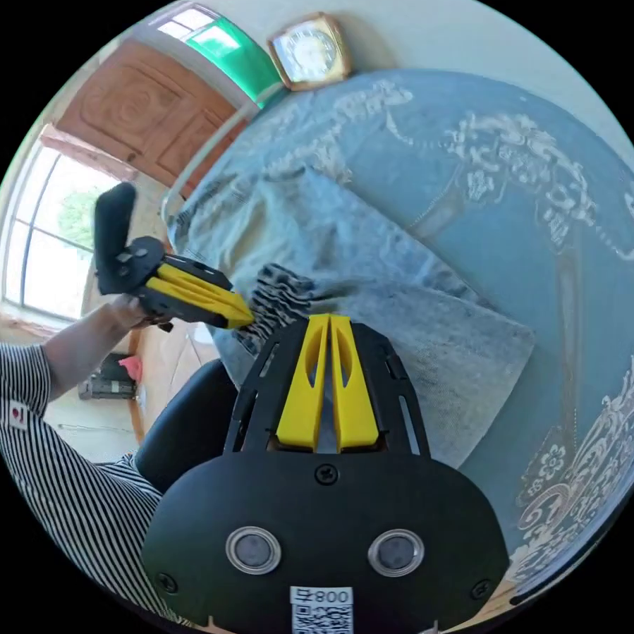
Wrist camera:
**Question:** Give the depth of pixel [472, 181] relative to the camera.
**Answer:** 7.6 in

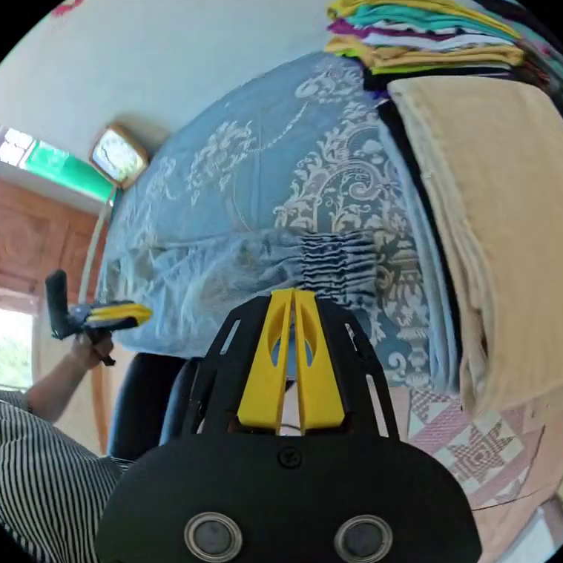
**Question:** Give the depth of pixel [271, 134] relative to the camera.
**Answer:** 19.3 in

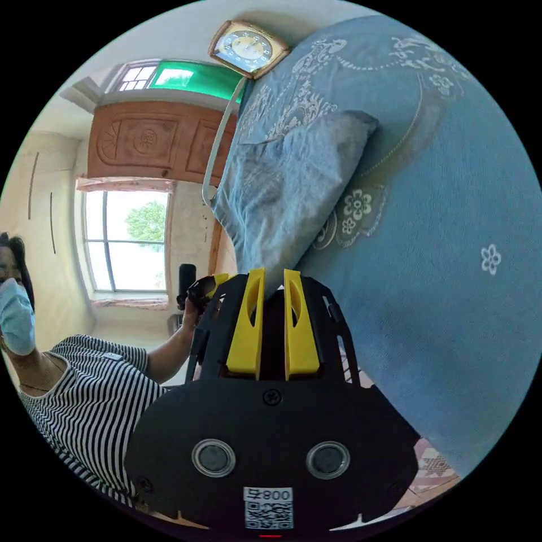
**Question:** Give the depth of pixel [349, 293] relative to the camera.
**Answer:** 7.5 in

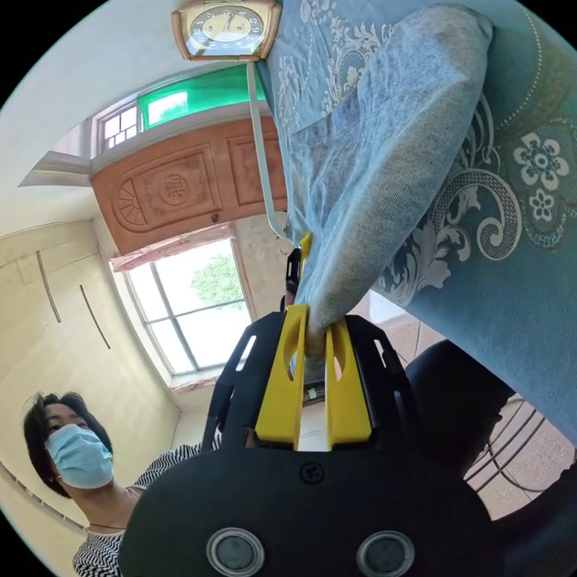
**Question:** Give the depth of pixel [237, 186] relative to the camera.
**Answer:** 78.8 in

